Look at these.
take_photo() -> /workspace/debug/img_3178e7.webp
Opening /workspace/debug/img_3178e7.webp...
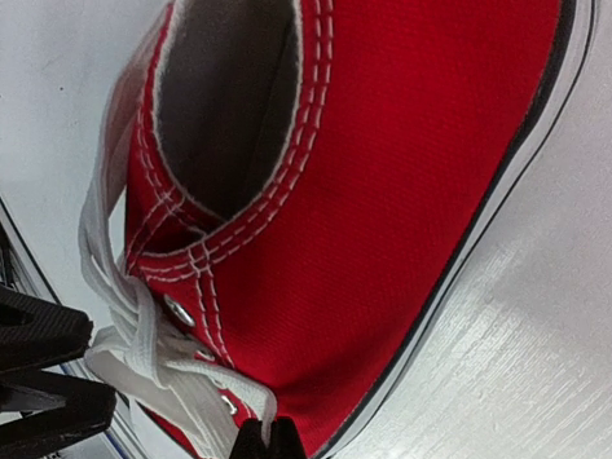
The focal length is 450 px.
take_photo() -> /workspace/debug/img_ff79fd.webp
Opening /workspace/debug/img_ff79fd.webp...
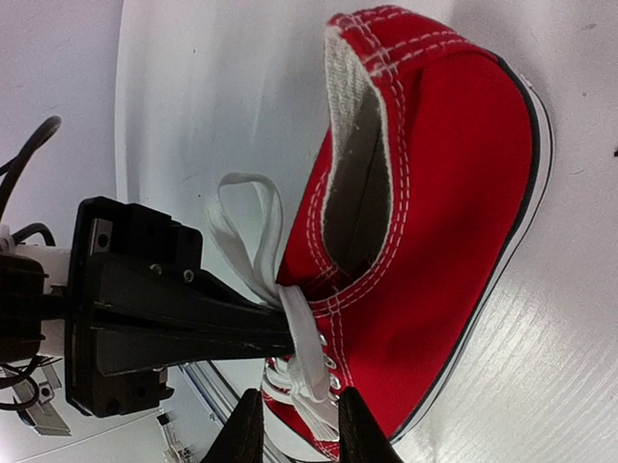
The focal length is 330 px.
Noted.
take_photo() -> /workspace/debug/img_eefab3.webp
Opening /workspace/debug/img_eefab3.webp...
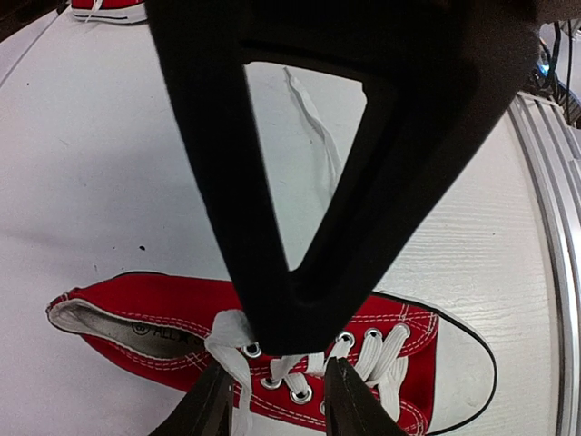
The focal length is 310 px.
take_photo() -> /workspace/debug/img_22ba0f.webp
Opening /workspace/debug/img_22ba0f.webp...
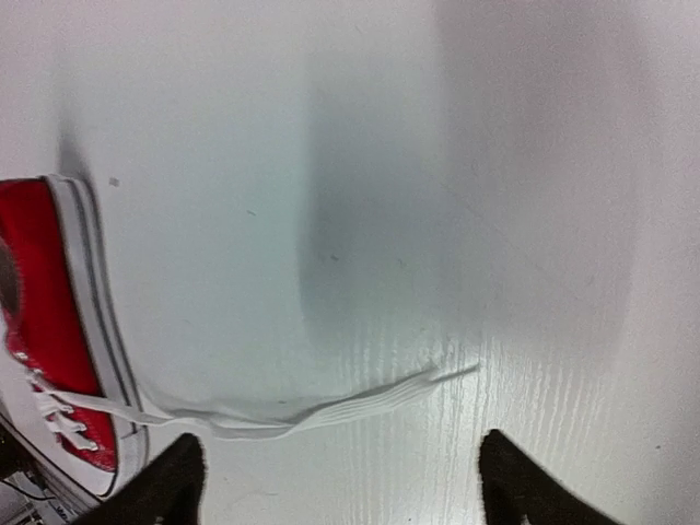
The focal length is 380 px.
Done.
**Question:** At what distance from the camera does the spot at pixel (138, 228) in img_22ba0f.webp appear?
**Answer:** 0.187 m.

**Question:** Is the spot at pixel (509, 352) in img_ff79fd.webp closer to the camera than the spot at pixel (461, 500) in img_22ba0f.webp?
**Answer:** Yes.

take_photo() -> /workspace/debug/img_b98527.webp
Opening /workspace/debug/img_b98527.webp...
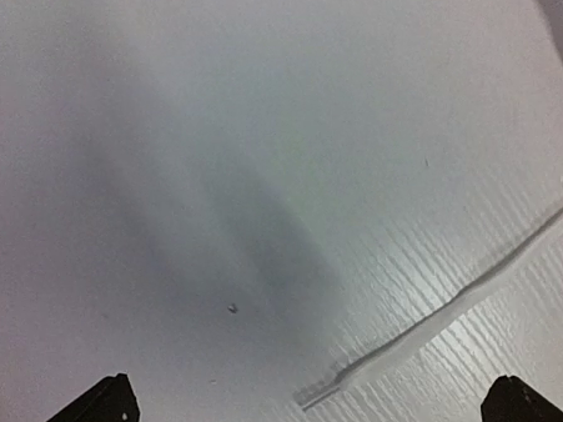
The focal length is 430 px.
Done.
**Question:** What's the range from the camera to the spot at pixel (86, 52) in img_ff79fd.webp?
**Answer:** 0.430 m.

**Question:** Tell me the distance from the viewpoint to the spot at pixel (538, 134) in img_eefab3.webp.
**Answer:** 0.244 m.

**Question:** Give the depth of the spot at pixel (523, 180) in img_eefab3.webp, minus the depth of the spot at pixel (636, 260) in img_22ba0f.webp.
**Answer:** 0.126 m.

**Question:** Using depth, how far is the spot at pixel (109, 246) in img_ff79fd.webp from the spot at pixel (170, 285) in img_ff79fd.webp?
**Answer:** 0.049 m.

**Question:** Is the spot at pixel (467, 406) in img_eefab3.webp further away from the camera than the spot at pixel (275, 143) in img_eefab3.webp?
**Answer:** No.

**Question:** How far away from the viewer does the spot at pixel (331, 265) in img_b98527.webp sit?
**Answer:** 0.184 m.

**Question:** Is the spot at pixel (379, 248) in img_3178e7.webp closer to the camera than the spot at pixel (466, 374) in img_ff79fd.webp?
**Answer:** Yes.

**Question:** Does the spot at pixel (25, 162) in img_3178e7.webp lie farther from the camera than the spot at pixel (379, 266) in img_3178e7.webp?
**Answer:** Yes.

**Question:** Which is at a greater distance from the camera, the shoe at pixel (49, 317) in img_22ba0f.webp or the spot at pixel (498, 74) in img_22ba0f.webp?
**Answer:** The shoe at pixel (49, 317) in img_22ba0f.webp.

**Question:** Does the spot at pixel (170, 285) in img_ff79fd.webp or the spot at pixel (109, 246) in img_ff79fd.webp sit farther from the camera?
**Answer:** The spot at pixel (109, 246) in img_ff79fd.webp.

